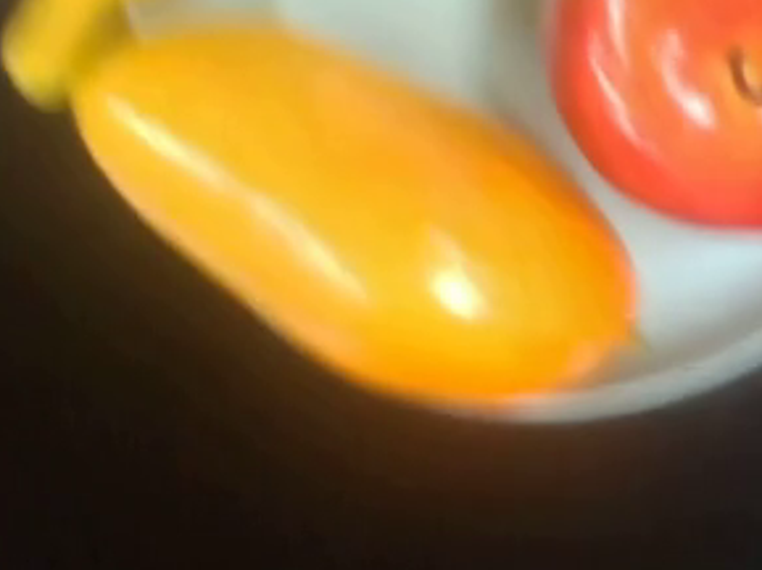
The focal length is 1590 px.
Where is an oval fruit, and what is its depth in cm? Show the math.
Position in the image: (394, 230)
Endpoints: (86, 82), (614, 347)
Apparent size = sqrt((614 - 86)**2 + (347 - 82)**2) = 591 px
Physical size ~ 11.7 cm
Distance from the camera = focal length * physical size / apparent size = 1590 * 11.7 / 591 = 31.5 cm
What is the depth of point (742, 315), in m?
0.341
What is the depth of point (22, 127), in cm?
37.7
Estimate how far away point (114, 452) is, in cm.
35.4
